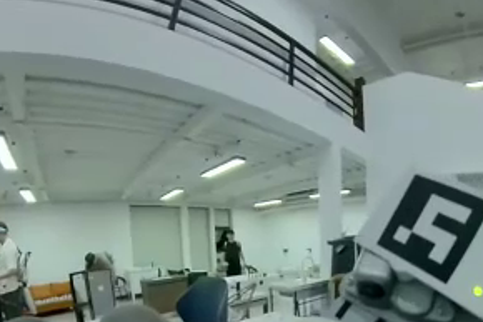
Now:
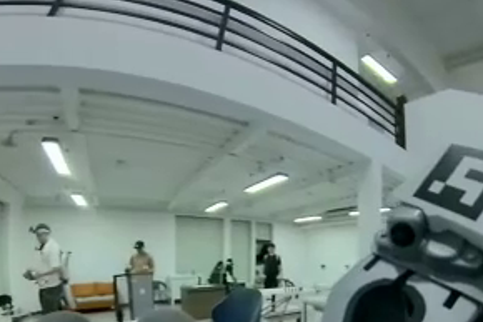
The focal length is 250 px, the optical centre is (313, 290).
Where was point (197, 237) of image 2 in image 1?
[153, 227]
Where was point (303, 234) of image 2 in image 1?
[263, 218]
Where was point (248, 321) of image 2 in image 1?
[215, 311]
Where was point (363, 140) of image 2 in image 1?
[322, 123]
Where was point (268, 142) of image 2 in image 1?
[224, 125]
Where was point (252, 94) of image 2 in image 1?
[208, 75]
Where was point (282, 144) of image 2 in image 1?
[238, 127]
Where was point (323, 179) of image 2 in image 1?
[282, 162]
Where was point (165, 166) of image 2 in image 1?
[117, 154]
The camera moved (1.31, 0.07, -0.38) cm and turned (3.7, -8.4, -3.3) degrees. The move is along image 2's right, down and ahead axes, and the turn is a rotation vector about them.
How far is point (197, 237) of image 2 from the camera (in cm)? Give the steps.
Same point in image 1: (153, 227)
Lens distortion: too large to triangulate
Depth ≈ 566.3 cm
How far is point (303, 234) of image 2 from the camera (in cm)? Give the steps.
Same point in image 1: (263, 218)
Lens distortion: small
With the camera's turn undone = (263, 218) rotated by (-3.7, 8.4, 3.3) degrees = (304, 235)
Shift in x = 304 − 303 = 1 px, too small to triangulate
Depth ≈ 626.6 cm
